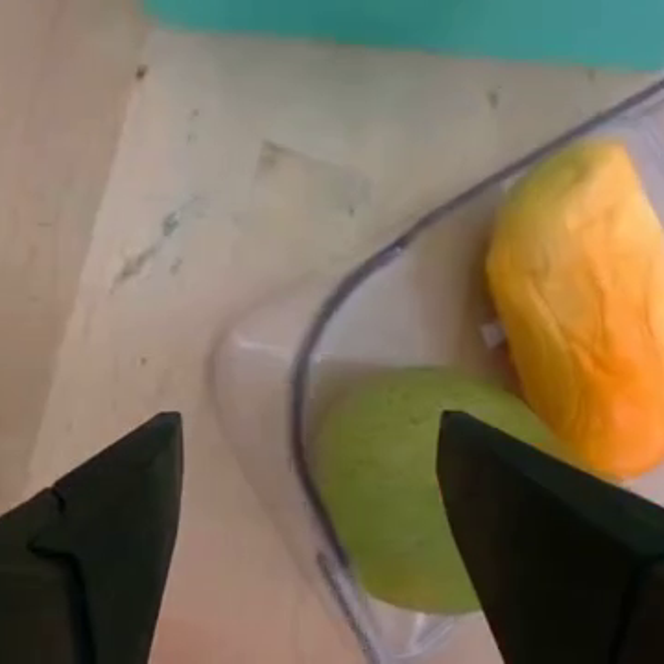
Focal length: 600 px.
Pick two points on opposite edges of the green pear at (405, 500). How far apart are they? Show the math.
Actual size ≈ 7.0 cm
Edge pixels: (361, 585), (472, 376)
Size in pixels = √((472 - 361)² + (585 - 376)²) = 237 px
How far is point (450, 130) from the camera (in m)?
0.225
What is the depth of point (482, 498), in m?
0.086
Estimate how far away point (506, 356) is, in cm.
23.4
